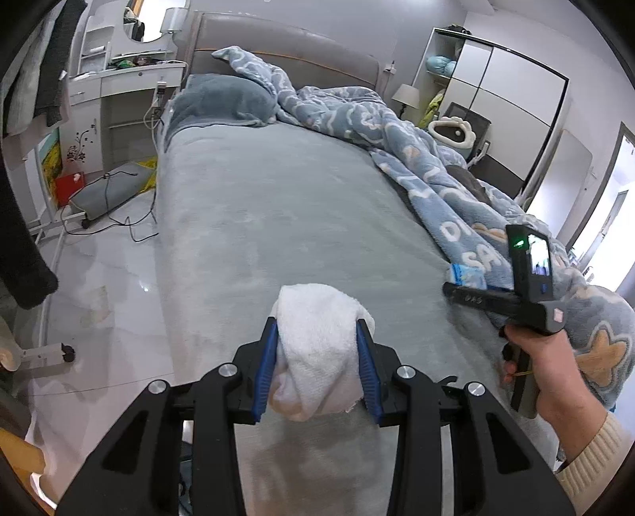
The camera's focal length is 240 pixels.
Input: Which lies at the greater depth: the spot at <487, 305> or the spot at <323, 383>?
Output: the spot at <487, 305>
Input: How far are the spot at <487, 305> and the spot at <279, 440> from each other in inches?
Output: roughly 9.2 inches
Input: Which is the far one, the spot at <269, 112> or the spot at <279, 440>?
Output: the spot at <269, 112>
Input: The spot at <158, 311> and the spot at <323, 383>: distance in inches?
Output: roughly 27.6 inches
